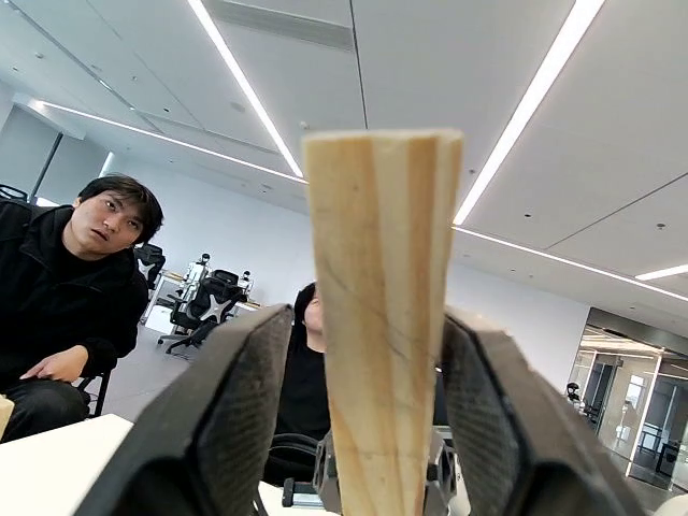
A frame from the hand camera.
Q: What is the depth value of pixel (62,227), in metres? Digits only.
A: 0.895
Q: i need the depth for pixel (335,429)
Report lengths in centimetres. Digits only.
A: 9.7
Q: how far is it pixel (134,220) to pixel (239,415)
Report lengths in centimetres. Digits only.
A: 106.9
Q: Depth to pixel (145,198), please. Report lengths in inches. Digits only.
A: 37.0
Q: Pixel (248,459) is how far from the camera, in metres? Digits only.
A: 0.071
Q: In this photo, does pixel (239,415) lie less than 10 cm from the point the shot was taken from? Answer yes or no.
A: Yes.
